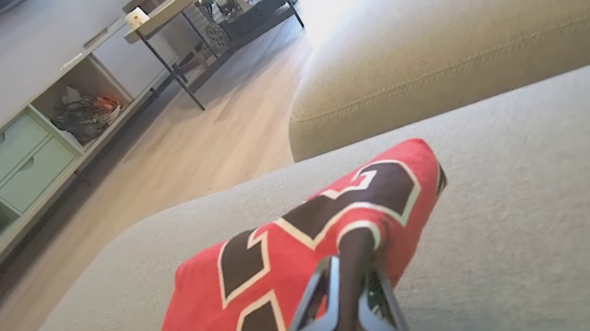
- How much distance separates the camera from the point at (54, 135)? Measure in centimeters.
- about 219.8 centimeters
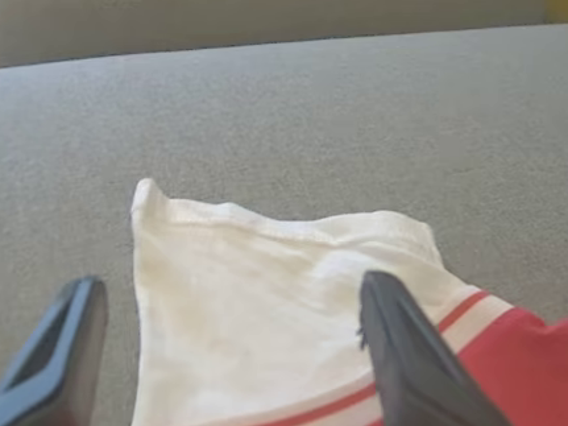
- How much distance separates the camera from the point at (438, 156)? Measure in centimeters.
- about 33.8 centimeters
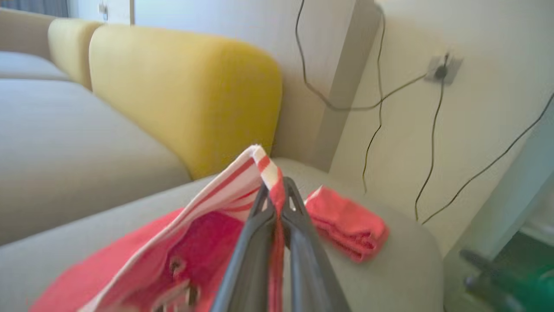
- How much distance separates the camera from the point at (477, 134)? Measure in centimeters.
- about 64.6 centimeters
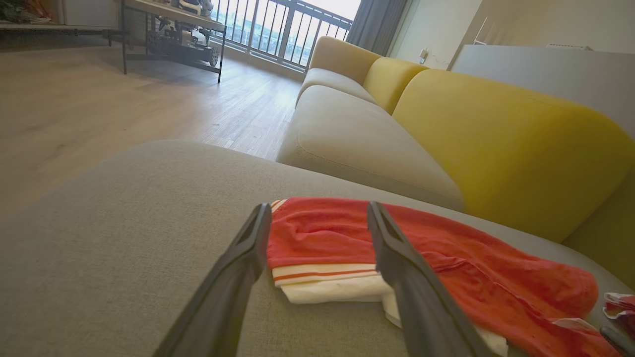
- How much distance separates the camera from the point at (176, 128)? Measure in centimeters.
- about 120.4 centimeters
